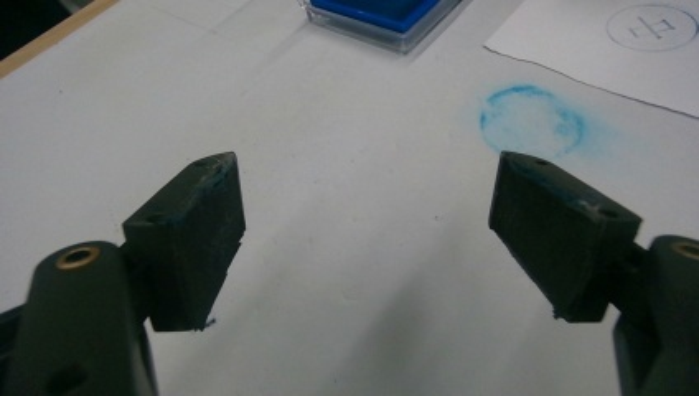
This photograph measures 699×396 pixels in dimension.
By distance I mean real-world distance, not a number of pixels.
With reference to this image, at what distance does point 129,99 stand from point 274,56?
0.111 meters

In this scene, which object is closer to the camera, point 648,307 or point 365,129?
point 648,307

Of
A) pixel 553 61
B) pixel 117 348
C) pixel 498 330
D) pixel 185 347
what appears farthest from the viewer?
pixel 553 61

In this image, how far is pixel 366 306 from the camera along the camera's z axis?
0.462 feet

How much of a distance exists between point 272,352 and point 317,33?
0.683ft

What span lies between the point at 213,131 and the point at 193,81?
2.38 inches

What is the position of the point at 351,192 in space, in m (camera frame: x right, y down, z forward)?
(0.002, -0.002, 0.172)

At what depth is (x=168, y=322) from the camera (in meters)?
0.076

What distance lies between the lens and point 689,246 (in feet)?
0.220

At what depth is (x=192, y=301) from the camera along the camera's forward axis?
75 millimetres

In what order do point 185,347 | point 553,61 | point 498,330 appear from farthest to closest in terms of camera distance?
1. point 553,61
2. point 185,347
3. point 498,330

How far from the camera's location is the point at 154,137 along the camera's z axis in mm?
226

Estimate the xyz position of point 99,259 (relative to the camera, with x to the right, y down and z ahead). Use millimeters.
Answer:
(-47, 12, 67)

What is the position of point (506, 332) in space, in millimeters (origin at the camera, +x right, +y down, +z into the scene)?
(56, 48, 125)

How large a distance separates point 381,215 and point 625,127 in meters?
0.116

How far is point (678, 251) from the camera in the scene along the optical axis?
0.065 meters

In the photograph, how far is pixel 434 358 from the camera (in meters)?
0.126

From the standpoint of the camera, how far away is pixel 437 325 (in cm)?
13.1

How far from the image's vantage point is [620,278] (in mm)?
70

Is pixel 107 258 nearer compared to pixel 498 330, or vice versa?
pixel 107 258

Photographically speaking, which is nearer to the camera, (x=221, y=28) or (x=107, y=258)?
(x=107, y=258)

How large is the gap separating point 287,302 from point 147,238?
8.8 cm

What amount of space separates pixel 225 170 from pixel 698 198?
0.172 metres
